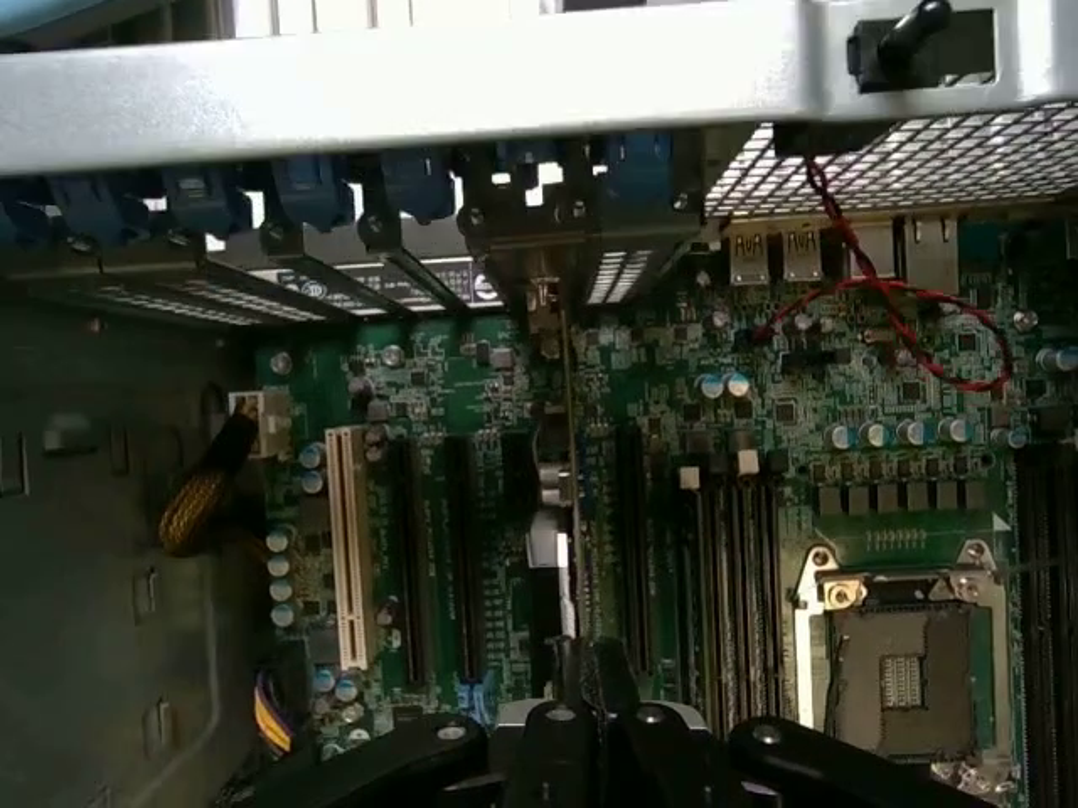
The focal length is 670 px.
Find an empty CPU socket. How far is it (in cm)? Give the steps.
Location: (901, 665)
Edges: (795, 658), (1007, 648)
Apparent size = sqrt((1007 - 795)^2 + (658 - 648)^2) = 212 px
True size ≈ 7.7 cm
Depth = focal length * true size / apparent size = 670 * 7.7 / 212 = 24.3 cm
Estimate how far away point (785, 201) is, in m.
0.192
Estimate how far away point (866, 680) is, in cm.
24.0
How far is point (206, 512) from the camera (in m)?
0.181
